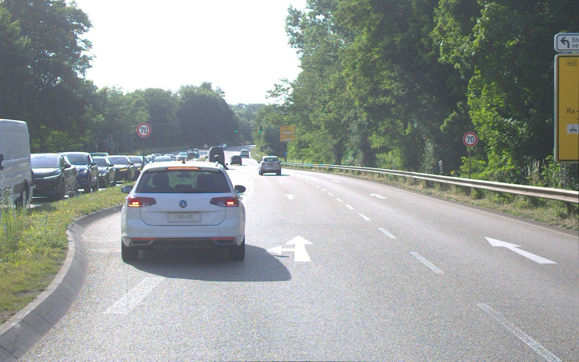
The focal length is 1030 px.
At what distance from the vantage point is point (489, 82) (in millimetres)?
41523

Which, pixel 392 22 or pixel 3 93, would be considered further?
pixel 3 93

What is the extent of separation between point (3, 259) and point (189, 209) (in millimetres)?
2419

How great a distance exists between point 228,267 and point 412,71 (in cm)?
4290

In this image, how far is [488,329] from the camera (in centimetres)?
923

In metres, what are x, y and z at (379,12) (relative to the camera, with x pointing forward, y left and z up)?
(58.05, -5.15, 9.22)

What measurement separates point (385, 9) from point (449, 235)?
38.7 metres

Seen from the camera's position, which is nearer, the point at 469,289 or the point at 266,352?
the point at 266,352

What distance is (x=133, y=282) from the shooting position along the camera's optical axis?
12.5 m

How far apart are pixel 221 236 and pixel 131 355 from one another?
5671mm

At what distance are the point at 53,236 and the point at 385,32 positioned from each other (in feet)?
148

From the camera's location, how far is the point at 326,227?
2233 centimetres

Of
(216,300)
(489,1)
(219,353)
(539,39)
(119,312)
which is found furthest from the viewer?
(489,1)

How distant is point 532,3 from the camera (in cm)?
4198

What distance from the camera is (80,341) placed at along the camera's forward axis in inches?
331

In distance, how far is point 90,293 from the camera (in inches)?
448

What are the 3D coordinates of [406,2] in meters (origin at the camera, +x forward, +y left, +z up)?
(57.53, -6.59, 9.68)

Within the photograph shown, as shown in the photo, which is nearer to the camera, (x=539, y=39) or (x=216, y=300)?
(x=216, y=300)

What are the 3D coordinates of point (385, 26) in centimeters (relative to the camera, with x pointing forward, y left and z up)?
(5977, -569, 866)

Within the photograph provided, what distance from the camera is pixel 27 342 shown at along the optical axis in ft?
26.1

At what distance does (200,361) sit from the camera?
7.71 meters

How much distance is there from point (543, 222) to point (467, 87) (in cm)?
2686

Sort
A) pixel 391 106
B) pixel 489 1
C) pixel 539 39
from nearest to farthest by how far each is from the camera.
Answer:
pixel 539 39 → pixel 489 1 → pixel 391 106
